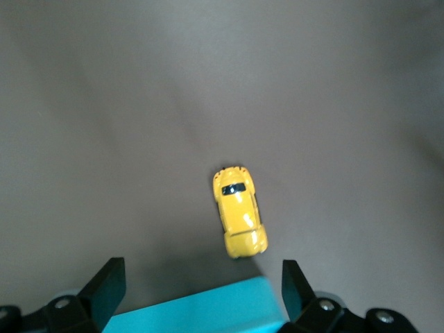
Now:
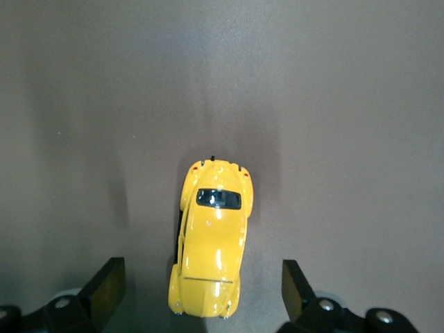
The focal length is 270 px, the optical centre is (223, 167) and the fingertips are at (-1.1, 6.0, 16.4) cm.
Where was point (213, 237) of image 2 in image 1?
[238, 209]
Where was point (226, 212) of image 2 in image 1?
[240, 194]
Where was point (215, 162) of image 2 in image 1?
[225, 170]
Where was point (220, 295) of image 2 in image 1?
[255, 240]
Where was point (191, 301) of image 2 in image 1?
[239, 248]
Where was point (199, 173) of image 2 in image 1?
[219, 179]
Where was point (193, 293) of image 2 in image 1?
[239, 243]
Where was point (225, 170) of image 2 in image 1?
[232, 172]
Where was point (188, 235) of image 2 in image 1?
[225, 213]
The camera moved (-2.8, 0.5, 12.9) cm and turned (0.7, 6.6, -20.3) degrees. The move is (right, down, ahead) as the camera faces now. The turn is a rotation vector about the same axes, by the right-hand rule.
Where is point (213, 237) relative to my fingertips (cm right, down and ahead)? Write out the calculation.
Match in image 1: (238, 209)
Lens distortion: small
With the camera's turn undone = (238, 209) rotated by (-0.7, -6.6, 20.3) degrees = (191, 210)
Shift in y = 210 - 237 = -27 px
Pixels from centre = 210 - 167 = 43 px
Depth = (focal length * move down - pixels from centre * move ahead) / shift = (270 * 0.5 - 43 * 12.9) / (-27) = (135 - 554.7) / (-27) = -419.7 / (-27) = 15.5 cm
Right of the camera = (x - centre x) * depth / focal length = (213 - 223) * 15.5 / 270 = -0.6 cm
Down from the camera = (y - centre y) * depth / focal length = (237 - 167) * 15.5 / 270 = 4.0 cm
From the fingertips = (right, down, depth) - fingertips = (-0.6, 4.0, 15.5) - (-1.1, 6.0, 16.4) = (0.5, -2.0, -0.9) cm
Is that point where the fingertips would close? no
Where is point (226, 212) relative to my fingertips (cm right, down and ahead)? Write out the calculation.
Match in image 1: (240, 194)
Lens distortion: small
With the camera's turn undone = (240, 194) rotated by (-0.7, -6.6, 20.3) degrees = (198, 196)
Shift in x = 198 - 226 = -28 px
Pixels from centre = 198 - 223 = -25 px
Depth = (focal length * move right - pixels from centre * move ahead) / shift = (270 * (-2.8) - (-25) * 12.9) / (-28) = (-756 - (-322.5)) / (-28) = -433.5 / (-28) = 15.5 cm
Right of the camera = (x - centre x) * depth / focal length = (226 - 223) * 15.5 / 270 = 0.2 cm
Down from the camera = (y - centre y) * depth / focal length = (212 - 167) * 15.5 / 270 = 2.6 cm
From the fingertips = (right, down, depth) - fingertips = (0.2, 2.6, 15.5) - (-1.1, 6.0, 16.4) = (1.3, -3.4, -0.9) cm
Is that point where the fingertips would close? no
